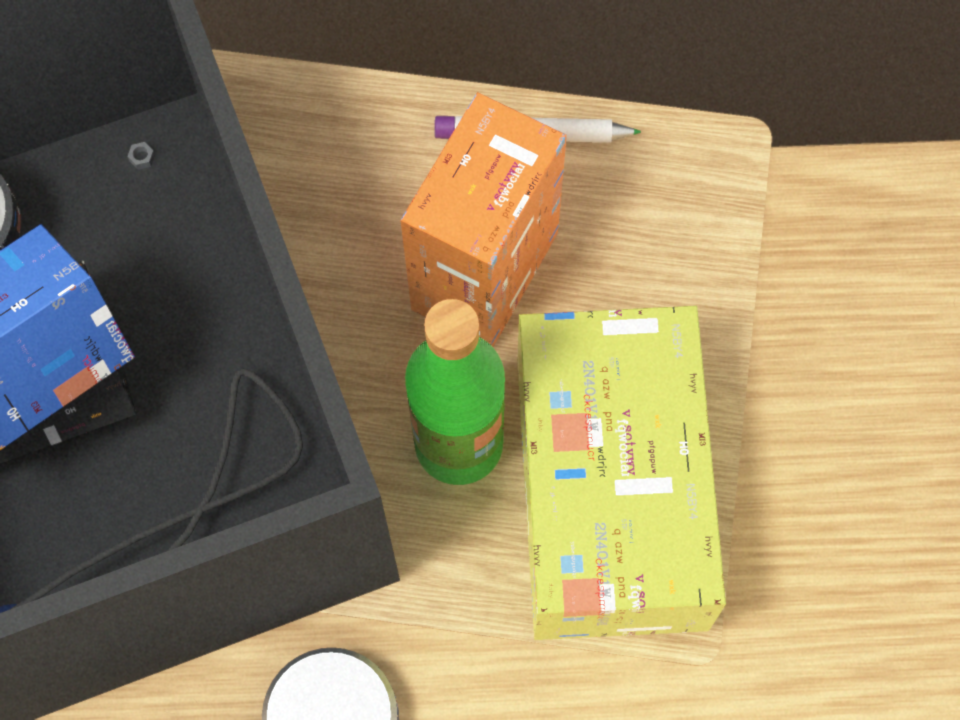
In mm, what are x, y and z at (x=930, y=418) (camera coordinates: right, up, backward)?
(306, -40, -1213)

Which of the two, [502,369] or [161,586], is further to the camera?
[502,369]

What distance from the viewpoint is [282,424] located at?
3.963ft

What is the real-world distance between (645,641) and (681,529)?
10.7 cm

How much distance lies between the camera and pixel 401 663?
116.1cm

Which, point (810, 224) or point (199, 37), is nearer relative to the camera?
point (199, 37)

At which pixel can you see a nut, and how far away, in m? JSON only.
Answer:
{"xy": [138, 149], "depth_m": 1.270}

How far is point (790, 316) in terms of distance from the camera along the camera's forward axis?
1237 millimetres

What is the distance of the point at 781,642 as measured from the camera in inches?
45.81

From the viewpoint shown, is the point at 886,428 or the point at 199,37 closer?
the point at 199,37

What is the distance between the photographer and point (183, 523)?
1.186 m

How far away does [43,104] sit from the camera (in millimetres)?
1226

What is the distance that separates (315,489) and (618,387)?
220 mm

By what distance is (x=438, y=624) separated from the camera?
1.166 metres

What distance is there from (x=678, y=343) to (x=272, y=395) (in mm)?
271

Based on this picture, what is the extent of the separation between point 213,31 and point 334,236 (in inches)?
23.27

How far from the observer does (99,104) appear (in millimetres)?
1254

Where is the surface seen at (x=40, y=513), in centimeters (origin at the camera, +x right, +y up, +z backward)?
(-29.2, -10.2, -118.9)

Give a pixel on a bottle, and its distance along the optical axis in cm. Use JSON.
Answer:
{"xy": [456, 397], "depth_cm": 104.5}
